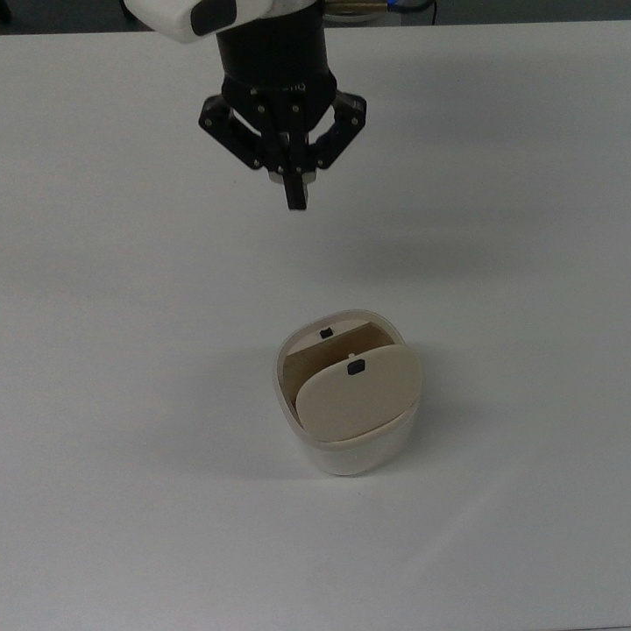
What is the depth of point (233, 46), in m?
0.522
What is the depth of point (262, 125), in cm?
58.5
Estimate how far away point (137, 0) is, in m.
0.473
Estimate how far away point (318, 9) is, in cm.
54.1
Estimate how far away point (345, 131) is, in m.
0.594
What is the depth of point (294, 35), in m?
0.518
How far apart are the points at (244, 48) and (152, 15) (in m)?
0.068
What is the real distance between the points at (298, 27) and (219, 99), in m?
0.101
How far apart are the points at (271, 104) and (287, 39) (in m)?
0.070
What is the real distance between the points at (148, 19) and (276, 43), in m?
0.082
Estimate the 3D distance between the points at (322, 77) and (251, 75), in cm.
5.5
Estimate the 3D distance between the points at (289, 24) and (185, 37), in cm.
7.6
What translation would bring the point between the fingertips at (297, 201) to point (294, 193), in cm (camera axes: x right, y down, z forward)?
-0.2, -0.5, -0.9
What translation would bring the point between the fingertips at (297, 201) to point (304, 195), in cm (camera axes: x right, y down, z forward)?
0.8, -0.2, -1.4
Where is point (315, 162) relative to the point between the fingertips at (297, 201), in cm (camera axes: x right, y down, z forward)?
2.1, -2.4, -4.5
